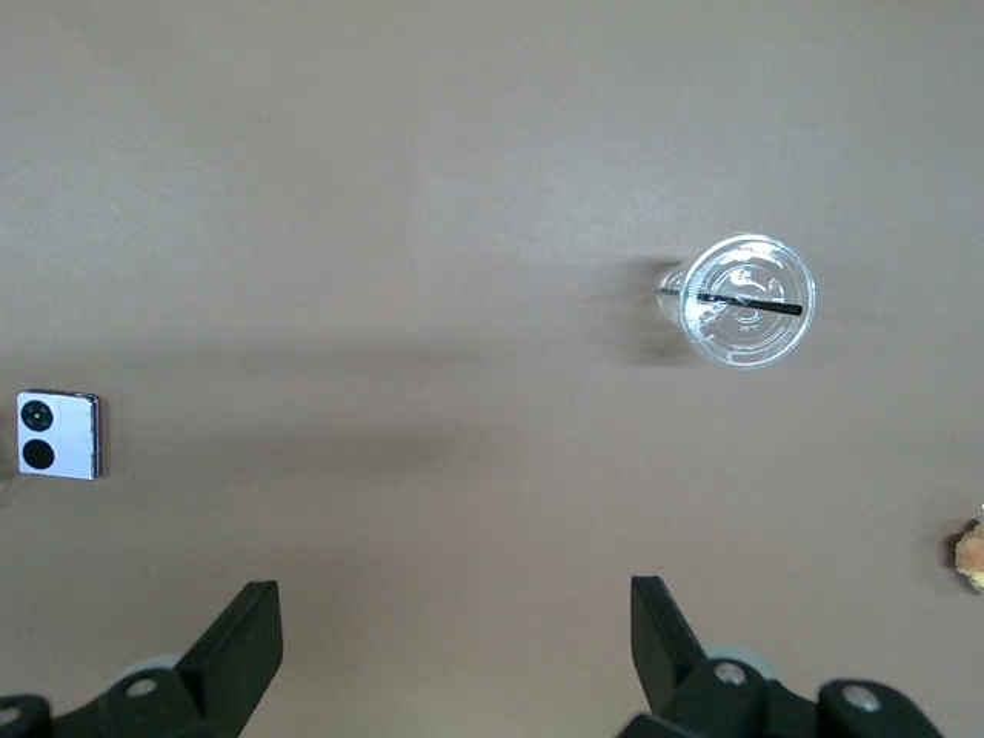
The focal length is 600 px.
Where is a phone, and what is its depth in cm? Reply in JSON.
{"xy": [60, 435], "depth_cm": 58.6}
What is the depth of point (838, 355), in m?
0.572
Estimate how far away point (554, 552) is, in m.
0.612
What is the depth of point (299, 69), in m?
0.540
